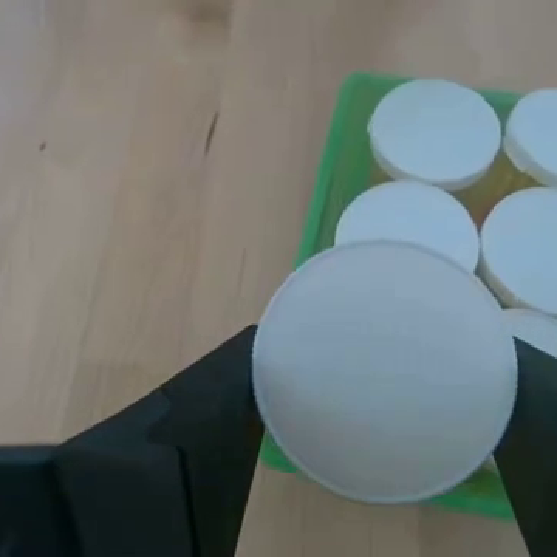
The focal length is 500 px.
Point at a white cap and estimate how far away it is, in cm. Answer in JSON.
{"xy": [435, 132], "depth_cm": 17.5}
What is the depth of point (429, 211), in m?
0.163
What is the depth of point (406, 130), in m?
0.175
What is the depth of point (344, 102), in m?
0.198
